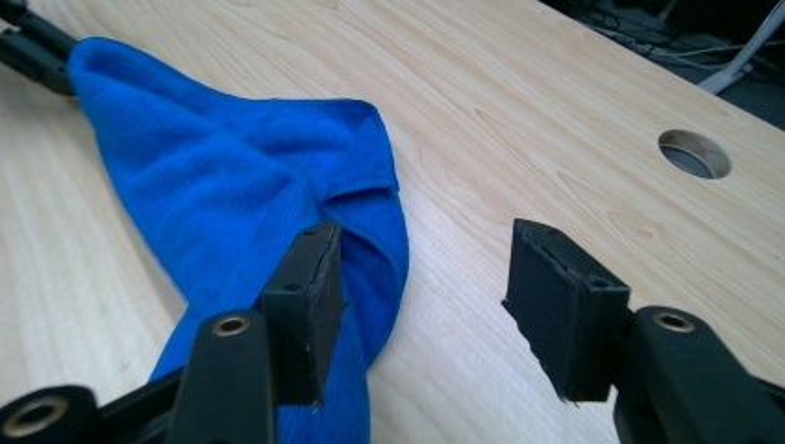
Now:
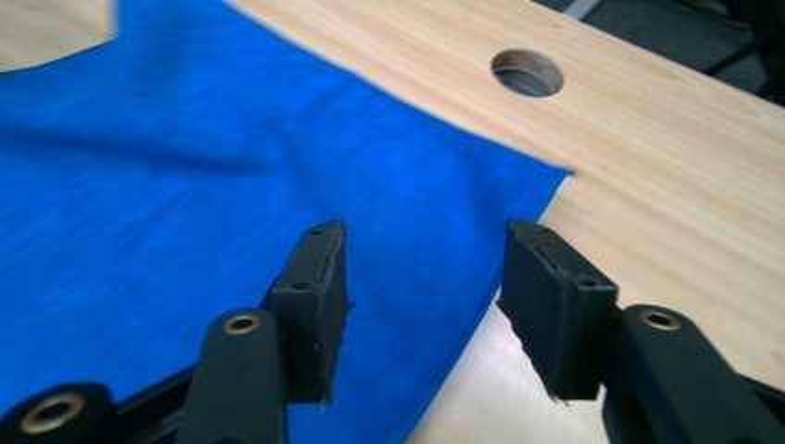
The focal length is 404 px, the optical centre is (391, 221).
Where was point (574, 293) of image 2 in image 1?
on the gripper
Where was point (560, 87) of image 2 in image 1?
[726, 173]
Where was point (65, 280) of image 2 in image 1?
hidden
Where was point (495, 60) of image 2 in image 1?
[661, 137]
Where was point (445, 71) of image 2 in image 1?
[615, 139]
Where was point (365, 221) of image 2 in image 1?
hidden
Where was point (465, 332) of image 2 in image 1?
hidden
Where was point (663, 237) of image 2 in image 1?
out of view
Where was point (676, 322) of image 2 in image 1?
on the gripper
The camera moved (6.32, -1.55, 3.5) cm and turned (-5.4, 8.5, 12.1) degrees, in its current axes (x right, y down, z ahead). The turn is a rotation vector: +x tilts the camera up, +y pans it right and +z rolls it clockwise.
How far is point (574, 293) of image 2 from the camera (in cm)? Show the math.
In image 1: it moves with the camera, so can't triangulate
Depth ≈ 6.9 cm
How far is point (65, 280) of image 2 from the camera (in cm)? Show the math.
In image 1: hidden, so can't triangulate
Depth ≈ 16.8 cm
